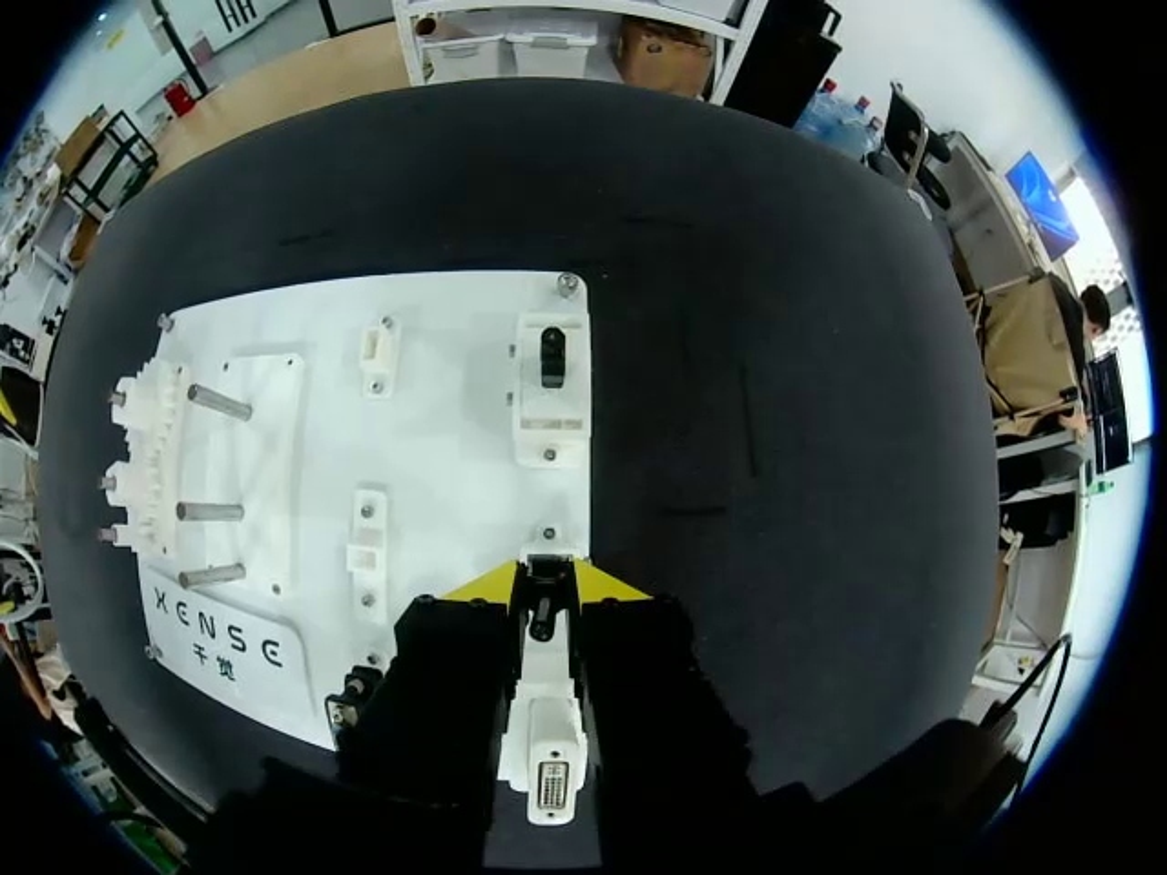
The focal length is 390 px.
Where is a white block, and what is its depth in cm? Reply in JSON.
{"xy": [551, 416], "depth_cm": 14.1}
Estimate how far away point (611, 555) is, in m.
0.16
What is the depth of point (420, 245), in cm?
18.1
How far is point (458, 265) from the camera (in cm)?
18.0
